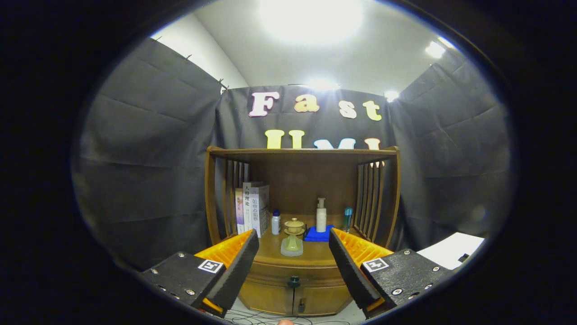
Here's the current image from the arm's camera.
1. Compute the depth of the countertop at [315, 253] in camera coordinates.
The camera is 41.3 cm from the countertop at [315, 253].
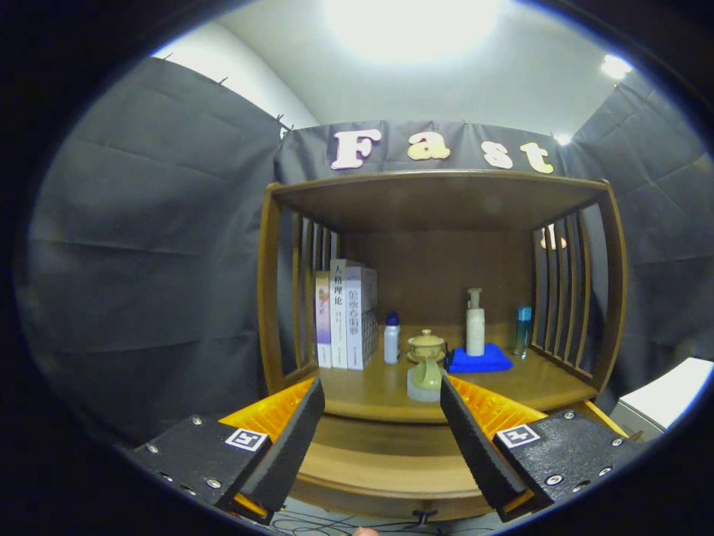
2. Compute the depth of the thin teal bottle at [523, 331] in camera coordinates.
The camera is 43.7 cm from the thin teal bottle at [523, 331].
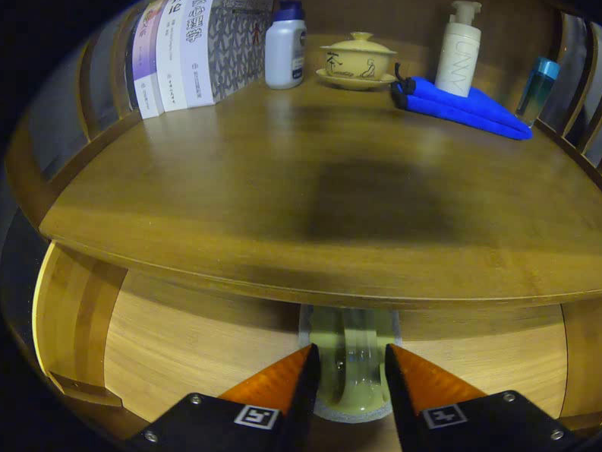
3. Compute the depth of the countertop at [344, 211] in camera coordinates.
The camera is 10.3 cm from the countertop at [344, 211].
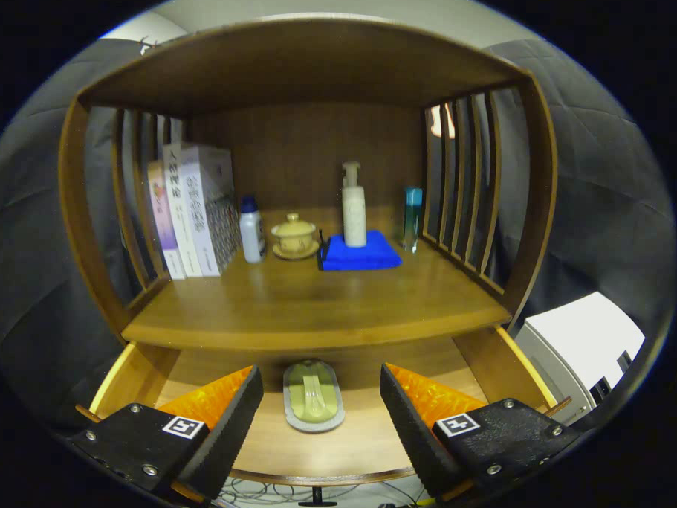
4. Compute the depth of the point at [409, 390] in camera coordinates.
The camera is 10.4 cm from the point at [409, 390].
